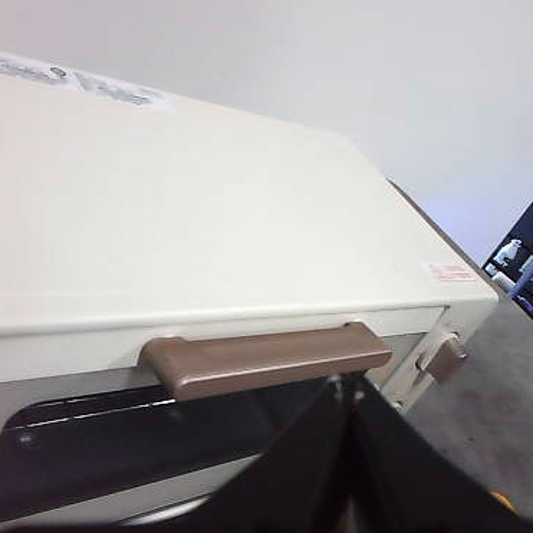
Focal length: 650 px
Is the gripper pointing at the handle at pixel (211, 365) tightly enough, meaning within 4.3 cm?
no
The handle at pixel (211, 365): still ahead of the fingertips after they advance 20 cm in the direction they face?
no
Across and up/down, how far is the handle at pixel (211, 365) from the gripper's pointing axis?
5.7 cm to the left, 6.0 cm down
